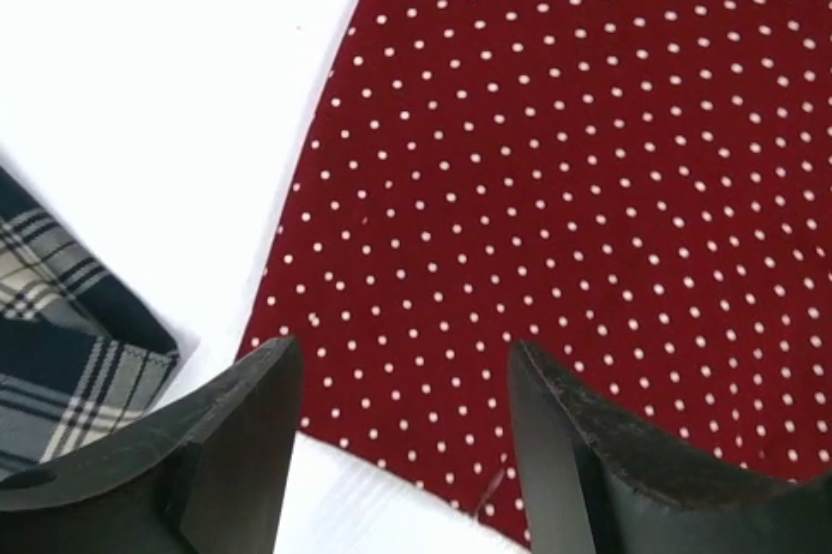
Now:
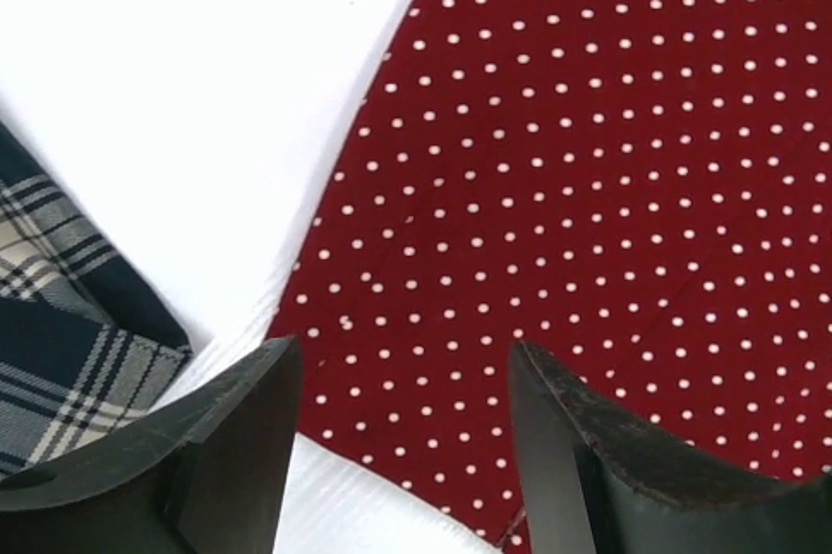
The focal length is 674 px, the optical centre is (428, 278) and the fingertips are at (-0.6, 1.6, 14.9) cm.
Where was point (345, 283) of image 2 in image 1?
[310, 283]
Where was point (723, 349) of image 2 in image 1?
[673, 318]
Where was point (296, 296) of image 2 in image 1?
[266, 299]
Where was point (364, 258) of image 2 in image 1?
[325, 259]
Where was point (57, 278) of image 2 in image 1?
[56, 299]
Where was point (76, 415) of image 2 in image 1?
[78, 419]
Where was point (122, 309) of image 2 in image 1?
[115, 322]
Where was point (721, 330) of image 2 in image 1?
[670, 300]
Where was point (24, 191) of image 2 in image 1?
[22, 224]
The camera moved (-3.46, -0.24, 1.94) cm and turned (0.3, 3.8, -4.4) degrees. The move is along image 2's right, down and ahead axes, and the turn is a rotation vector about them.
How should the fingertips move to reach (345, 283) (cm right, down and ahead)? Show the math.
Match in image 1: (310, 283)
Lens distortion: small
Without the rotation = (310, 283) rotated by (-0.3, -3.8, 4.4) degrees = (263, 276)
Parallax in x = 263 - 345 = -82 px
Pixels from centre = 263 - 428 = -165 px
Depth = (focal length * move right - pixels from centre * move ahead) / parallax = (674 * (-3.46) - (-165) * 1.94) / (-82) = (-2332.04 - (-320.1)) / (-82) = -2011.94 / (-82) = 24.5 cm
Right of the camera = (x - centre x) * depth / focal length = (345 - 428) * 24.5 / 674 = -3.0 cm
Down from the camera = (y - centre y) * depth / focal length = (283 - 278) * 24.5 / 674 = 0.2 cm
From the fingertips = (right, down, depth) - fingertips = (-3.0, 0.2, 24.5) - (-0.6, 1.6, 14.9) = (-2.4, -1.4, 9.6) cm
Would closing now pinch that exact spot? no
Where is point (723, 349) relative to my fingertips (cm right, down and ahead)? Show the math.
Match in image 1: (673, 318)
Lens distortion: small
Without the rotation = (673, 318) rotated by (-0.3, -3.8, 4.4) degrees = (620, 337)
Parallax in x = 620 - 723 = -103 px
Pixels from centre = 620 - 428 = 192 px
Depth = (focal length * move right - pixels from centre * move ahead) / parallax = (674 * (-3.46) - 192 * 1.94) / (-103) = (-2332.04 - 372.48) / (-103) = -2704.52 / (-103) = 26.3 cm
Right of the camera = (x - centre x) * depth / focal length = (723 - 428) * 26.3 / 674 = 11.5 cm
Down from the camera = (y - centre y) * depth / focal length = (349 - 278) * 26.3 / 674 = 2.8 cm
From the fingertips = (right, down, depth) - fingertips = (11.5, 2.8, 26.3) - (-0.6, 1.6, 14.9) = (12.1, 1.2, 11.4) cm
Would closing now pinch that exact spot? no
